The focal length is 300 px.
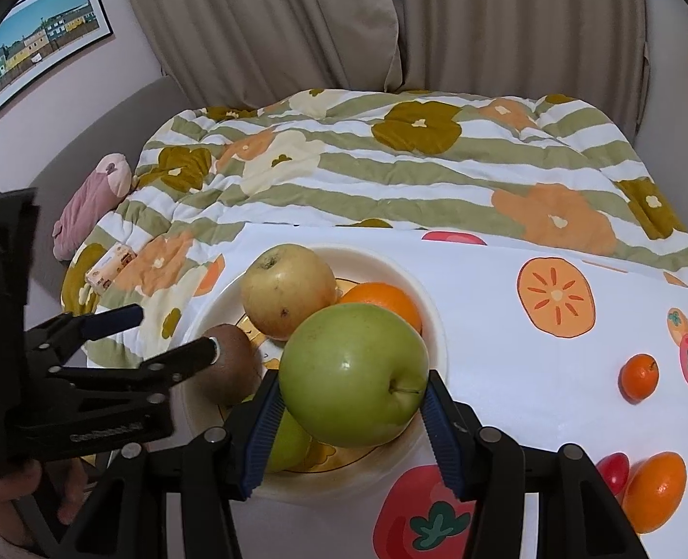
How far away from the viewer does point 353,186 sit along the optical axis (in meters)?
0.661

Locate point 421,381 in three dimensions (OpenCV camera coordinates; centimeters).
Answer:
(2.6, 3.4, 9.2)

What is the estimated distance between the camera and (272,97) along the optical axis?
1.186 meters

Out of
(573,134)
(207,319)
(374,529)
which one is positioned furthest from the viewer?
(573,134)

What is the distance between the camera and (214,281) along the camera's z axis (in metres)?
0.301

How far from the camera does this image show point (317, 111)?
0.985 metres

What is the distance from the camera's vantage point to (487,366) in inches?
7.53

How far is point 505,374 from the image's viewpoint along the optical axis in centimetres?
18.4

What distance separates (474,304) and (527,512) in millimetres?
167

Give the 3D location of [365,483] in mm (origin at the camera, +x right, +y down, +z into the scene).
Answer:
(12, 110, 134)

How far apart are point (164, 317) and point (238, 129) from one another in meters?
0.806

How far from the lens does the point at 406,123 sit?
2.468ft

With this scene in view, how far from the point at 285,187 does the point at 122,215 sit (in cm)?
53.6

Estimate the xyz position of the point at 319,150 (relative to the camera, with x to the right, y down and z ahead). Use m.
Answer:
(-0.067, -0.349, 0.749)

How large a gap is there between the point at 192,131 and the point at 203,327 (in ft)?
3.540

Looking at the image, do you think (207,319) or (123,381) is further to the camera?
(207,319)

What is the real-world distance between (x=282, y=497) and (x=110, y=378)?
114 millimetres

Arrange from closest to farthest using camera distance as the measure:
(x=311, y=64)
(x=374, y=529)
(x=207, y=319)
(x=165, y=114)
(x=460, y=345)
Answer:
(x=374, y=529) < (x=460, y=345) < (x=207, y=319) < (x=311, y=64) < (x=165, y=114)

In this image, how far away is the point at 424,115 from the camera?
28.64 inches

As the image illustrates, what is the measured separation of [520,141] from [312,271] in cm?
69.5

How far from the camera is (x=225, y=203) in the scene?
2.454ft

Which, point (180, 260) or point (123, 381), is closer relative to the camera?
point (123, 381)

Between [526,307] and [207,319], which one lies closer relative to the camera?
[526,307]
